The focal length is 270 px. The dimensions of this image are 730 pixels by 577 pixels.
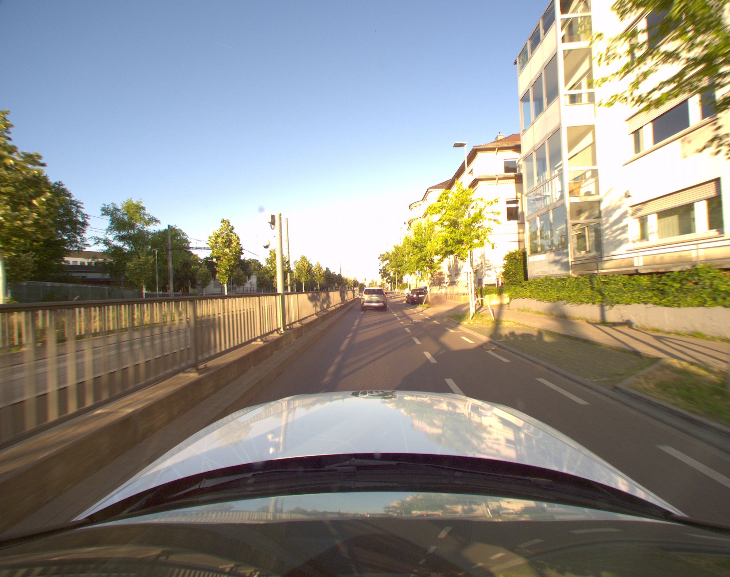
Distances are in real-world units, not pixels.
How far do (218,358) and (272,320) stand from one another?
2182 millimetres

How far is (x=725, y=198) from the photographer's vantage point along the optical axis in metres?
6.94

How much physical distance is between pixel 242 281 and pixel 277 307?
45.7 m

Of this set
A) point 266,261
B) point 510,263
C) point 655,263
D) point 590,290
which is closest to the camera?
point 655,263

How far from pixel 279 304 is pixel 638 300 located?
31.0 feet

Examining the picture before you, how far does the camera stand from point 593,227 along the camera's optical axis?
11.3 metres

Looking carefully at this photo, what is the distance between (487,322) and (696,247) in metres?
5.88

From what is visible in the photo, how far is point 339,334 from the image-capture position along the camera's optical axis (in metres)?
9.24

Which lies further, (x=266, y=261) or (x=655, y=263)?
(x=266, y=261)

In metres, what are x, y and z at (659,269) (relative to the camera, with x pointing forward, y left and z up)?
(7.41, -7.85, 0.47)

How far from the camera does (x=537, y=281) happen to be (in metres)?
12.6

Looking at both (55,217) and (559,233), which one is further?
(559,233)

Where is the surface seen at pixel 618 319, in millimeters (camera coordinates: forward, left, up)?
(8023, -7289, -932)

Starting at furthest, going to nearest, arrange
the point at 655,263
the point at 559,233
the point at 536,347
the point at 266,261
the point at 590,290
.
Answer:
the point at 266,261
the point at 559,233
the point at 590,290
the point at 655,263
the point at 536,347

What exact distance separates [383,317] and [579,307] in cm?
831

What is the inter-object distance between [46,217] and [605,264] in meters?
16.7

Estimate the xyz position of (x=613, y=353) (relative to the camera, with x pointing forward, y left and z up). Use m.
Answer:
(5.52, -4.92, -1.33)

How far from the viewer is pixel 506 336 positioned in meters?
7.87

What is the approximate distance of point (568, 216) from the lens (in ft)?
35.1

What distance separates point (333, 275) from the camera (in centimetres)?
5742

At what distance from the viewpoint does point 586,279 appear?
380 inches

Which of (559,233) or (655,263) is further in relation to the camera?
(559,233)

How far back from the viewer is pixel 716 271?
615cm
